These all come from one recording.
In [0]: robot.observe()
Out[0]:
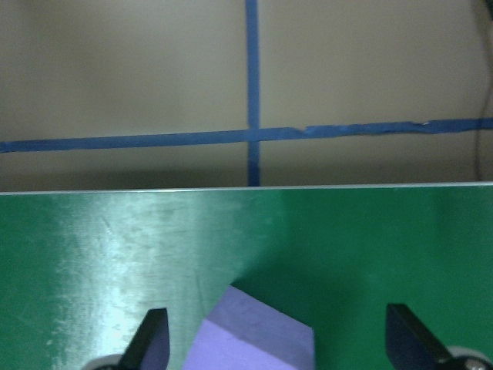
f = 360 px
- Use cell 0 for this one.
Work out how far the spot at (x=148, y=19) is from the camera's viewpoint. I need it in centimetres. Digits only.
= 30
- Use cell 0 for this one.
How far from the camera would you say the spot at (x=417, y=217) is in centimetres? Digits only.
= 21
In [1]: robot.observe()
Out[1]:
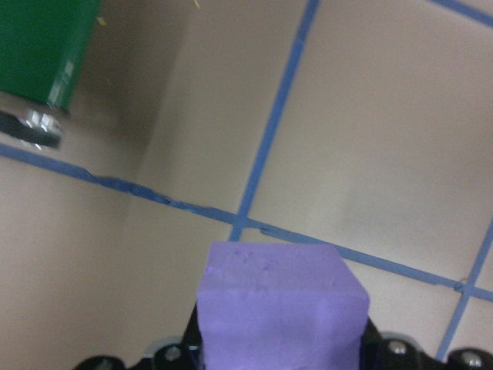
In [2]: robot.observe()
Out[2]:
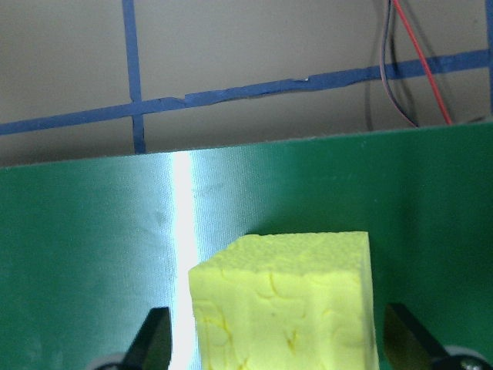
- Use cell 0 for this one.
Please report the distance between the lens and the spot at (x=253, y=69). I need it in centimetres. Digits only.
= 29
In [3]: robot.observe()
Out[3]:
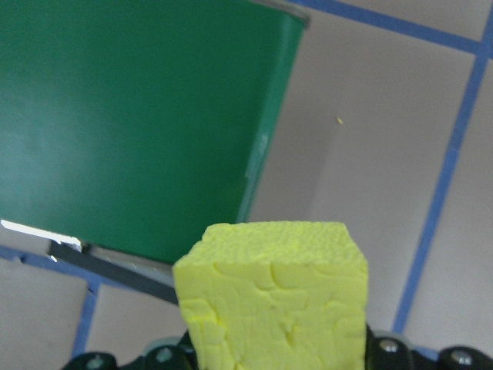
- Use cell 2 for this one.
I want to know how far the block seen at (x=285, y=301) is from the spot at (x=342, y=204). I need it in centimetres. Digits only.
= 6
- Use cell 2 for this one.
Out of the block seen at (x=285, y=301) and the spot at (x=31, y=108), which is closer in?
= block seen at (x=285, y=301)
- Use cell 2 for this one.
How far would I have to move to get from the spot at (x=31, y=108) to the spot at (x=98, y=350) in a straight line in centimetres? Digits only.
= 21
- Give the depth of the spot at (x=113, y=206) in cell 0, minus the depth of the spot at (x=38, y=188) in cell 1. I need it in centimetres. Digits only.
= -5
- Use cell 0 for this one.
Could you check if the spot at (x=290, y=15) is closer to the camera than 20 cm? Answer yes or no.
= no
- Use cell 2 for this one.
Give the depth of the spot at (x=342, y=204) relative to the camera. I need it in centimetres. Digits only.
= 16
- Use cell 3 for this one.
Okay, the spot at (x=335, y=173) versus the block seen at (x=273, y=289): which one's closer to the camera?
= block seen at (x=273, y=289)
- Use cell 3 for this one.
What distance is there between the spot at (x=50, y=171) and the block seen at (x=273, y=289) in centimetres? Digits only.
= 16
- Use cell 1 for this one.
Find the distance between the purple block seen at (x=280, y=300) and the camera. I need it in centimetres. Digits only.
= 12
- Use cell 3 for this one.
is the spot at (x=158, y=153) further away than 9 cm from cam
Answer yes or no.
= yes
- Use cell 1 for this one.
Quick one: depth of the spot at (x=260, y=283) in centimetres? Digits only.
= 13
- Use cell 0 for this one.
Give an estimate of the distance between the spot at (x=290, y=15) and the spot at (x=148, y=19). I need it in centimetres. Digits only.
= 12
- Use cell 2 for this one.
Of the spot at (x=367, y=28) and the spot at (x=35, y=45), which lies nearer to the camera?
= spot at (x=367, y=28)
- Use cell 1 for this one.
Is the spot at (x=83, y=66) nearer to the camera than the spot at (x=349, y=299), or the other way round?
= spot at (x=349, y=299)
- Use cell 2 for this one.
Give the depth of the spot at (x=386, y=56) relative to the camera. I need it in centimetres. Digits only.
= 22
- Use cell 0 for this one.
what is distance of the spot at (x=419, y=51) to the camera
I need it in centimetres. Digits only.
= 27
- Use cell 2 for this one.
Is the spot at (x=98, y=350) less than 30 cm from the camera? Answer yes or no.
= yes
